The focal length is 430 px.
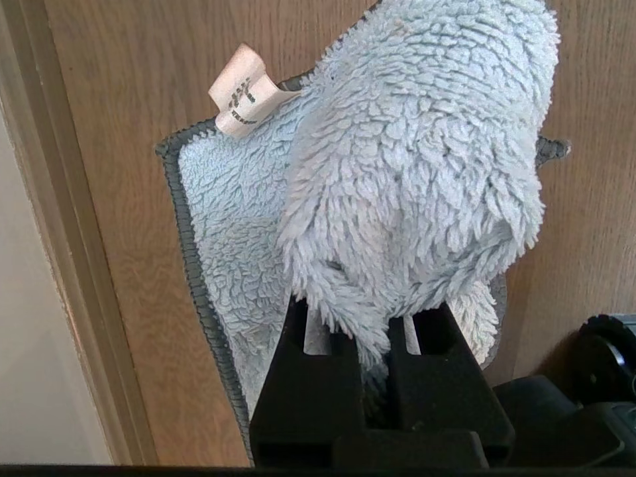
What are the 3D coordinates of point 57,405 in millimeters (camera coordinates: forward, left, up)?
(434, 265, -169)

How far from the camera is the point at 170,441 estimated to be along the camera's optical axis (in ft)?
2.023

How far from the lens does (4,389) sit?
366 mm

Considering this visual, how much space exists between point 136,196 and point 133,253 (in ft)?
0.230

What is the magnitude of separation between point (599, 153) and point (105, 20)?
1.666 ft

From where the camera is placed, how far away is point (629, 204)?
18.65 inches

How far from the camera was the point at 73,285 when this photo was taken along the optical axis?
443 millimetres

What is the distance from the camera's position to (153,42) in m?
0.410

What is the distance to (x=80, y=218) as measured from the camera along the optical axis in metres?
0.448

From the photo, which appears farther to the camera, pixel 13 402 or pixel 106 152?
pixel 106 152

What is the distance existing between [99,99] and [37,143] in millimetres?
75

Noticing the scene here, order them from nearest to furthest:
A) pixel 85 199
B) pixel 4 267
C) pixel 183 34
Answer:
pixel 4 267
pixel 183 34
pixel 85 199

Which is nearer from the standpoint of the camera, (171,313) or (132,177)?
(132,177)

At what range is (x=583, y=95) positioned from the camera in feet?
1.408

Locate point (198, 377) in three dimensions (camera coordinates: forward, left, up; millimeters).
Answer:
(571, 159, -185)

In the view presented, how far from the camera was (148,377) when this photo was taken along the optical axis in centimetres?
57.0
